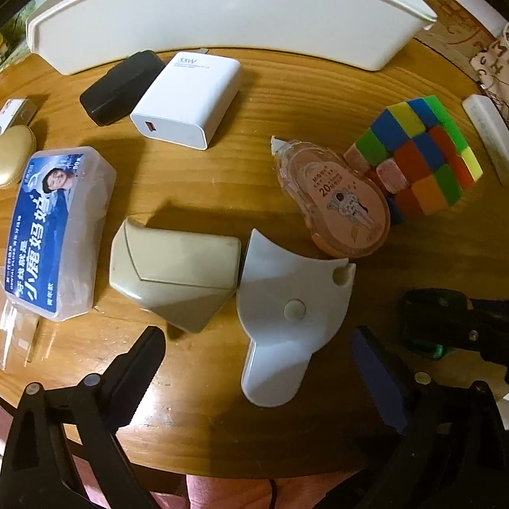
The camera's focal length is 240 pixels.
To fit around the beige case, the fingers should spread 0.041 metres.
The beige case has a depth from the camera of 0.103 metres.
